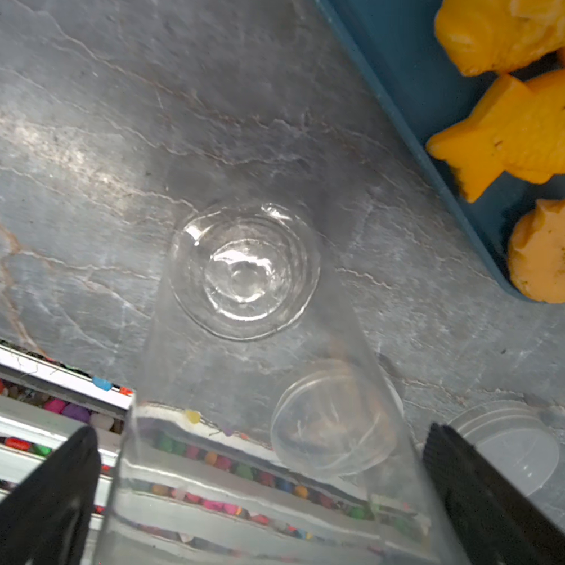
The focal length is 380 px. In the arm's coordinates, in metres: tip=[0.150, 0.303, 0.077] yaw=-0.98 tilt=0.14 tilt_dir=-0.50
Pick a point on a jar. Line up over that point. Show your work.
Jar: at (246, 269)
Going straight down, the gripper lands at: (244, 300)
Error right in the image ≈ 0.001 m
Error up in the image ≈ 0.014 m
Image right, in the arm's axes = (cos(yaw), sin(yaw)) = (cos(-0.98), sin(-0.98)) = (0.557, -0.830)
Image up, in the arm's axes = (-sin(yaw), cos(yaw)) = (0.830, 0.557)
Move = error right × image right + error up × image up = 0.001 × (0.557, -0.830) + 0.014 × (0.830, 0.557) = (0.012, 0.007) m
New position = tip + move = (0.150, 0.303) + (0.012, 0.007) = (0.162, 0.310) m
Length of the move = √(0.012² + 0.007²) = 0.014 m
Lined up before the move (within 0.02 m)? 0.014 < 0.02, so yes
